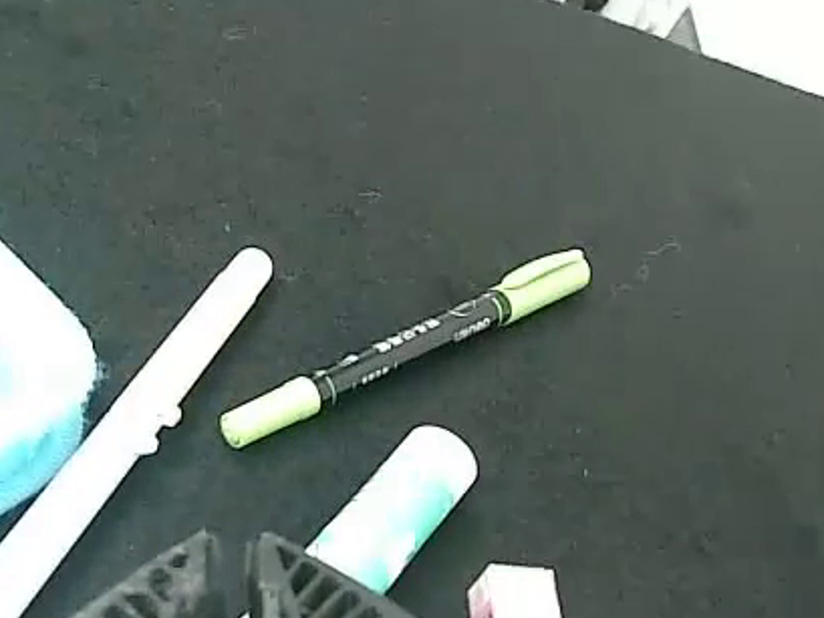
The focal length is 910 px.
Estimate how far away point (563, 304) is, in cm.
27.9
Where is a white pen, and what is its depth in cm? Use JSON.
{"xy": [31, 550], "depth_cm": 19.0}
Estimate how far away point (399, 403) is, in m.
0.24
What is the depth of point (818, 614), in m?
0.24
